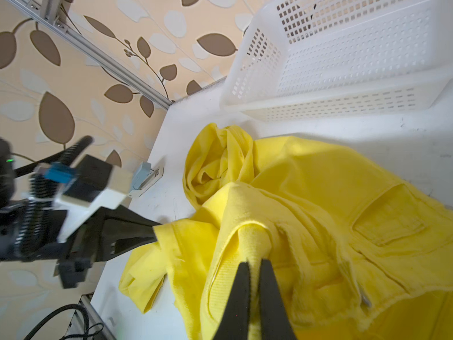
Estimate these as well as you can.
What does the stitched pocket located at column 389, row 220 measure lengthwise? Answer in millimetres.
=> 66 mm
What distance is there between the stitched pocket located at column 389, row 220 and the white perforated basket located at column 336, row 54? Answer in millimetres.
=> 304 mm
